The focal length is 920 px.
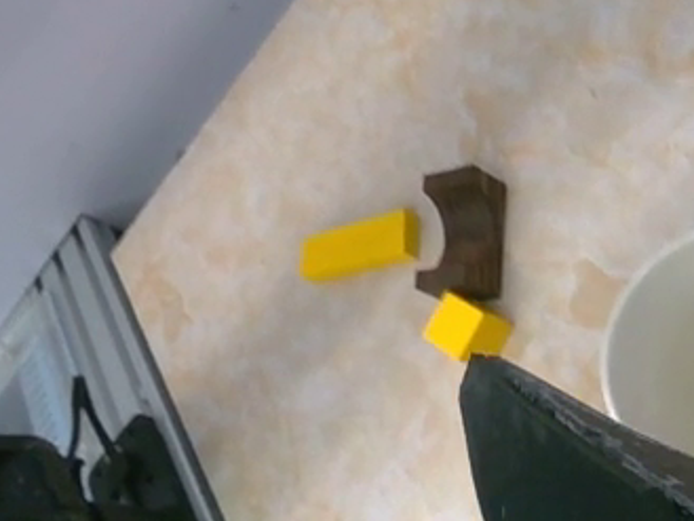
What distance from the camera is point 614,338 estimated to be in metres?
0.291

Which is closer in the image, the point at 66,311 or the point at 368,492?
the point at 368,492

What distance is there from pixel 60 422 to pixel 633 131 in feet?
1.497

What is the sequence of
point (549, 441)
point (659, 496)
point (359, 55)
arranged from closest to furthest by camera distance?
1. point (659, 496)
2. point (549, 441)
3. point (359, 55)

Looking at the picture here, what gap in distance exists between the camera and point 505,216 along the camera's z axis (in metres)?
0.464

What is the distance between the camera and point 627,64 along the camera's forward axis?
44.5 centimetres

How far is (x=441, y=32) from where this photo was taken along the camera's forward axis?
52.8cm

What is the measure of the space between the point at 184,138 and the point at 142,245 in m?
0.113

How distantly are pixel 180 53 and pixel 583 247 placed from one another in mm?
374

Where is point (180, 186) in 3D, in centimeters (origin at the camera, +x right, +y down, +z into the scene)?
(-12.3, -5.4, 65.7)

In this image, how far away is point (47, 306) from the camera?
0.730 m

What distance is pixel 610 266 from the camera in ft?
1.380

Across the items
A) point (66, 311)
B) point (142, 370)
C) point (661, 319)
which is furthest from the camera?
point (66, 311)

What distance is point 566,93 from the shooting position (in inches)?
18.21

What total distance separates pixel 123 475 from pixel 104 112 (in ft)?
0.911

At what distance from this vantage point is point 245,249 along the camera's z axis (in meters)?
0.588

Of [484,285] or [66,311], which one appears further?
[66,311]

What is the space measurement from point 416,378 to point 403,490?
55 mm

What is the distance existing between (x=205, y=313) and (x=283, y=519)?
0.512 feet

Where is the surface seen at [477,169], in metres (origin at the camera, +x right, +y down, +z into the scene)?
(0.061, -0.044, 0.451)

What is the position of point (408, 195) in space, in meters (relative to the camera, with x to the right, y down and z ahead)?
(0.032, -0.036, 0.510)

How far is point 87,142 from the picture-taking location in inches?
27.38

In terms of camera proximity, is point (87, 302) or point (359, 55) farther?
point (87, 302)
